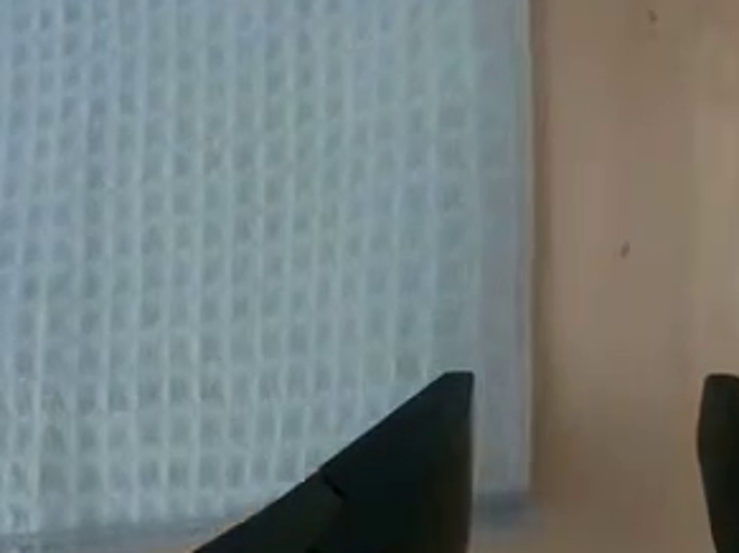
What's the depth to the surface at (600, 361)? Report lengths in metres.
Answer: 0.154 m
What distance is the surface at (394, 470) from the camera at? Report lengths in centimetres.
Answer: 7.7 cm
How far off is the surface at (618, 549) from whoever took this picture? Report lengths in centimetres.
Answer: 14.6 cm
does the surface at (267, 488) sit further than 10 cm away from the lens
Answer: Yes
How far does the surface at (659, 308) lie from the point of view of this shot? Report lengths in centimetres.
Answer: 15.1 cm
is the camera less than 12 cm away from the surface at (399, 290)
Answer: No
